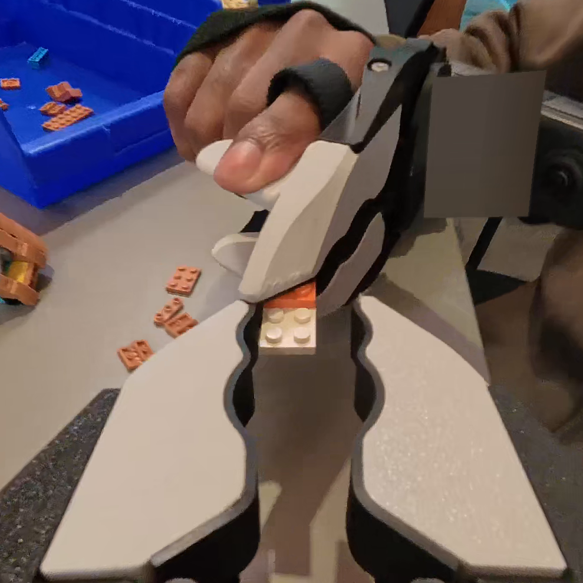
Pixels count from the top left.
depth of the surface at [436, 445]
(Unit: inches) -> It's roughly 3.1 in from the lens.
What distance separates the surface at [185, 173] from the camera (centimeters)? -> It's roughly 41.6 cm from the lens.
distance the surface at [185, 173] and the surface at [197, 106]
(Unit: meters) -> Straight line: 0.215 m.
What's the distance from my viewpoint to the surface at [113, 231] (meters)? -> The depth is 0.350 m.
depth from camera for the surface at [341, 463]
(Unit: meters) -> Somewhere near 0.232 m.
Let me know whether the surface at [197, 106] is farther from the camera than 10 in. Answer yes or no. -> No
